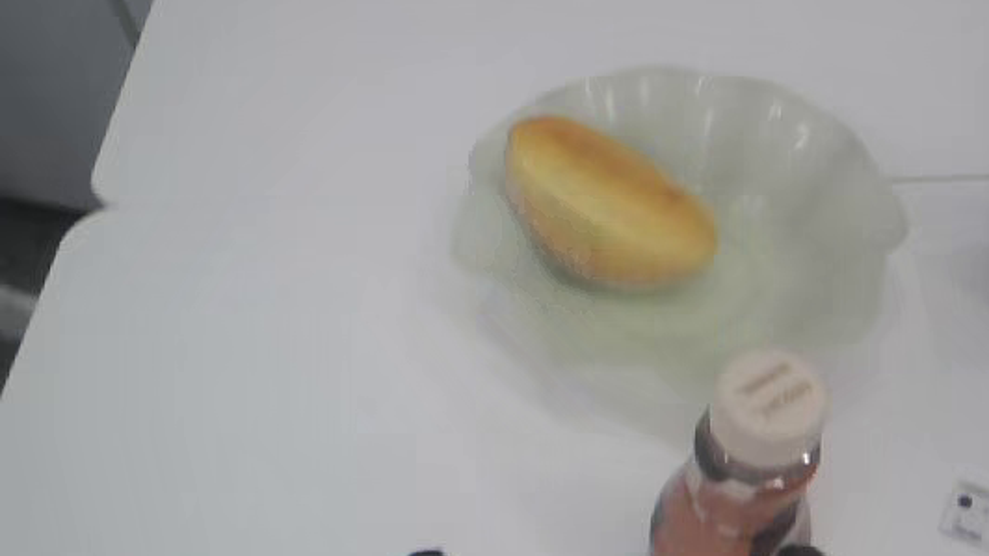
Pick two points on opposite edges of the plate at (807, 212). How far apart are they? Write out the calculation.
Physical size ~ 20.8 cm
Edge pixels: (495, 326), (854, 134)
Size in pixels = sqrt((854 - 495)**2 + (326 - 134)**2) = 407 px
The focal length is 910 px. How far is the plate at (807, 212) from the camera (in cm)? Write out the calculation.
Depth = focal length * physical size / size in pixels = 910 * 20.8 / 407 = 46.5 cm
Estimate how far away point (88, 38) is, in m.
1.167
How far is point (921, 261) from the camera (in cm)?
49.4
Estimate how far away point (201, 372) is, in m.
0.457
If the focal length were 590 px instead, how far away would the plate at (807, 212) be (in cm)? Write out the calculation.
Depth = focal length * physical size / size in pixels = 590 * 20.8 / 407 = 30.2 cm
